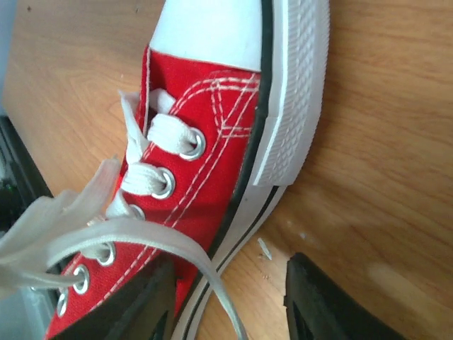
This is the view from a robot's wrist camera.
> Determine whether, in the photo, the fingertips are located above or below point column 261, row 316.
Above.
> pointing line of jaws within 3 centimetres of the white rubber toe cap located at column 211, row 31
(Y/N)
N.
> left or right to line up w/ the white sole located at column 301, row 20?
right
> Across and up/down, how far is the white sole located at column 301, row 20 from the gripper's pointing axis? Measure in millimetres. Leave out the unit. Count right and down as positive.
(20, -76)
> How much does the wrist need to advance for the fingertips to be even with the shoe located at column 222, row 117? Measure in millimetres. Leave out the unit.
9
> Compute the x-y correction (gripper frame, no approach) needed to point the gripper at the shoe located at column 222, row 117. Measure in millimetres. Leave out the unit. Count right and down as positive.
(-2, -50)
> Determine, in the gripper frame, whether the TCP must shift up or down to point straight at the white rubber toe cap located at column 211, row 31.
up
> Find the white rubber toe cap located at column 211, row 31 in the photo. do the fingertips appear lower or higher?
Lower.
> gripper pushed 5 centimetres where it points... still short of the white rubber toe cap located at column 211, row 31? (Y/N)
N.
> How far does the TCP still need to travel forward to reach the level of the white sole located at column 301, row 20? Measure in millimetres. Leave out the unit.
19
